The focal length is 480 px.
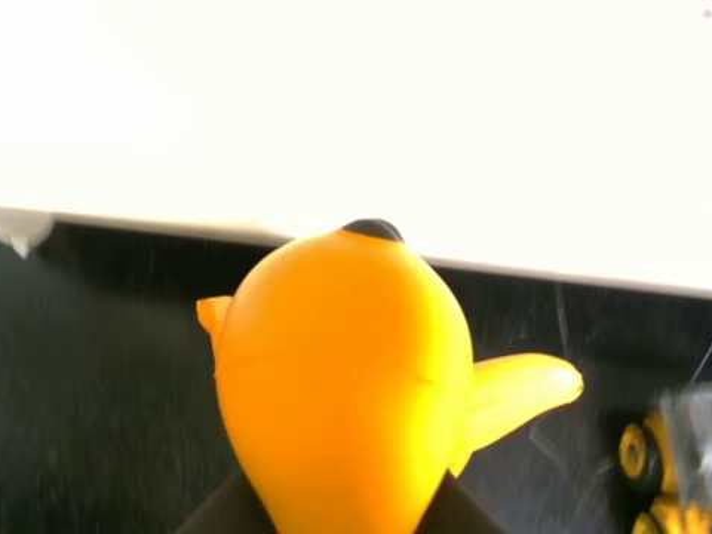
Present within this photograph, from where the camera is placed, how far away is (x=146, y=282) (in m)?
0.339

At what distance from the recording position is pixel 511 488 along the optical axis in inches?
10.93

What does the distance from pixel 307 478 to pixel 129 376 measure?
29.2cm

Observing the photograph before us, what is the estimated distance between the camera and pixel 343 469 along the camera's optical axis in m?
0.063

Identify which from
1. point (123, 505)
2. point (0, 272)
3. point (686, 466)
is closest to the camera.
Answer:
point (686, 466)

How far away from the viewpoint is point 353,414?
6.5 centimetres

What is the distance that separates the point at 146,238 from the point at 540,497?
31.3 centimetres

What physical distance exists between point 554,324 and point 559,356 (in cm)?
2.1

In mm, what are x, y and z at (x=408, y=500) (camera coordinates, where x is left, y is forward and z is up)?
(-7, 63, -30)

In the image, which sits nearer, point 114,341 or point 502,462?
point 502,462

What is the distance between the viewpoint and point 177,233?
1.161 ft

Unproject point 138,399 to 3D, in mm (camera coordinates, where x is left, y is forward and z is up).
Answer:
(144, 304, -88)

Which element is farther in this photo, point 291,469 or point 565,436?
point 565,436

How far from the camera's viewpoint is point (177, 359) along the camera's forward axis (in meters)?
0.315

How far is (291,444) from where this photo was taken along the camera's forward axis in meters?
0.065

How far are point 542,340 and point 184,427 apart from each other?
0.762 feet

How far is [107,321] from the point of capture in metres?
0.328

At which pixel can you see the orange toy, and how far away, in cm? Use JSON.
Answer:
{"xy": [344, 377], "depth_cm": 6.7}
